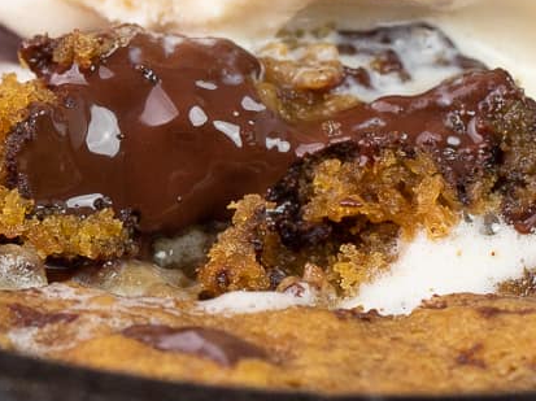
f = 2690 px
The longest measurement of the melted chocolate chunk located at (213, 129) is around 1.7 inches.
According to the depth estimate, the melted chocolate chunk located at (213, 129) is 9.0 inches from the camera.
